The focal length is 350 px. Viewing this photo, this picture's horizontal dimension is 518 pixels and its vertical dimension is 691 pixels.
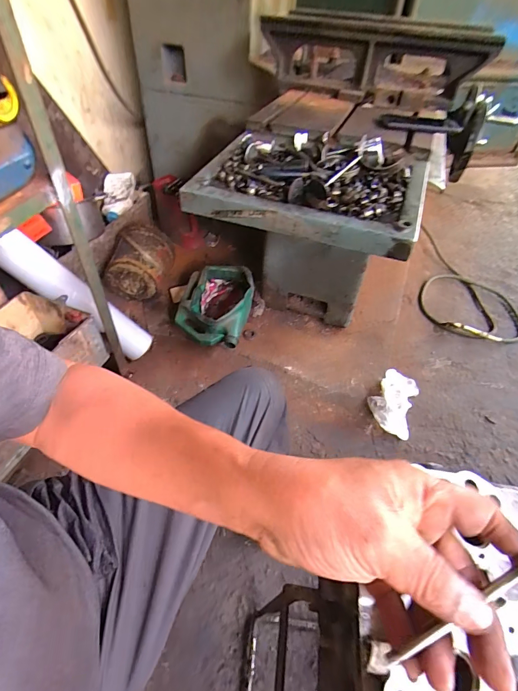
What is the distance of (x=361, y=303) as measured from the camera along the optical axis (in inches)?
50.88

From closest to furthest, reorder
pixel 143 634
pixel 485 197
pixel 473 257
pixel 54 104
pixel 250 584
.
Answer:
pixel 143 634 < pixel 250 584 < pixel 54 104 < pixel 473 257 < pixel 485 197

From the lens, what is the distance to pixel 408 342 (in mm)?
1249

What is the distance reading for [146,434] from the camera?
0.23 metres

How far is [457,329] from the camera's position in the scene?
4.153 ft

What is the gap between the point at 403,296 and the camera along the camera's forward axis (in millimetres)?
1397

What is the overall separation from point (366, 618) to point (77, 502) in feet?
1.02

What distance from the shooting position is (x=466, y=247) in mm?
1742

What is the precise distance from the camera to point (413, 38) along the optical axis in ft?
2.56

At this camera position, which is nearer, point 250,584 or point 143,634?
point 143,634

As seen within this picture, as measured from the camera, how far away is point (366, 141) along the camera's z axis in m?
0.68

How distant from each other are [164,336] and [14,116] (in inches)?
27.86

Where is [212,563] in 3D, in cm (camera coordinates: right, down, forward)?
(-10.2, 48.2, 77.2)

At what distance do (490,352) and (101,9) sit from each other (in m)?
1.84

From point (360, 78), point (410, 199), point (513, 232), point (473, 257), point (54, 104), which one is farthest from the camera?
point (513, 232)

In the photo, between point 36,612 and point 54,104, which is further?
point 54,104

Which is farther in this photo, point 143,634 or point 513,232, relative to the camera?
point 513,232

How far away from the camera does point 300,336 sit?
1.19 meters

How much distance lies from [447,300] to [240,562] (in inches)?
48.92

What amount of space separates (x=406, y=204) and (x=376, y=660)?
1.982ft

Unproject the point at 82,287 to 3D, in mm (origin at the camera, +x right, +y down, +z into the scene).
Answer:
(-482, -160, 953)

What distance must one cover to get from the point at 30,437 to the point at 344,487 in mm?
246

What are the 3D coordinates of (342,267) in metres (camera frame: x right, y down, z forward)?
(0.243, -0.226, 1.017)
